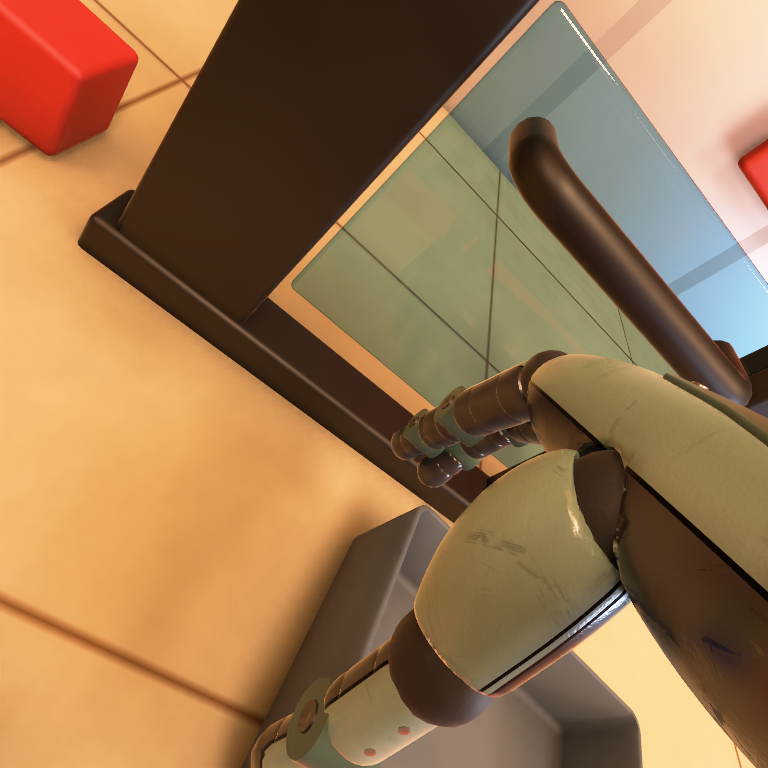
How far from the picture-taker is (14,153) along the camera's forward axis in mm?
238

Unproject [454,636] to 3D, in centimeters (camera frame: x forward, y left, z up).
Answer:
(7.8, -1.1, -3.8)

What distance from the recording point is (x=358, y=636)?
185 mm

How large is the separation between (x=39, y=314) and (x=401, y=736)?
0.21 metres

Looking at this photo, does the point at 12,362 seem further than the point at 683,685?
No

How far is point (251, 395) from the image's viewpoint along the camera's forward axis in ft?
0.86

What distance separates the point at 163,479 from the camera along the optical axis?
0.21 meters

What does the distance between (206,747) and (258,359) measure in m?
0.16

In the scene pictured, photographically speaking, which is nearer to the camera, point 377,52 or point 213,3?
point 377,52

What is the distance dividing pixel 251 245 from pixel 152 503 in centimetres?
11.4

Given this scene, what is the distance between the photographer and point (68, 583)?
172 mm

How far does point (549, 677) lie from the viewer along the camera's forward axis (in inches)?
10.66

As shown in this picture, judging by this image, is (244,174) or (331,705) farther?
(244,174)

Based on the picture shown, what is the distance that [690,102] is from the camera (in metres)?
0.74

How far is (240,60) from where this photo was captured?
0.18 metres

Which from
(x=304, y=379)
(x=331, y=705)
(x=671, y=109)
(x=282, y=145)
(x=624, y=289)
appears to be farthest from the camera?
(x=671, y=109)

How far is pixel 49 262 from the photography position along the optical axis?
22.4 cm

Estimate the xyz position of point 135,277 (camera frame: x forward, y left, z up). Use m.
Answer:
(0.243, 0.117, 0.050)

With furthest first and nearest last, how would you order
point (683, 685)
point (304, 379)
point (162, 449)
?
point (683, 685), point (304, 379), point (162, 449)

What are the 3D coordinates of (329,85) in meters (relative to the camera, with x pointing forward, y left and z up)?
(0.176, 0.019, 0.102)

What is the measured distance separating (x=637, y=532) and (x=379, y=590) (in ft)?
0.50

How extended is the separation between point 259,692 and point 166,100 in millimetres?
343

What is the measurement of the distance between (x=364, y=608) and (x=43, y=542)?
0.11 metres
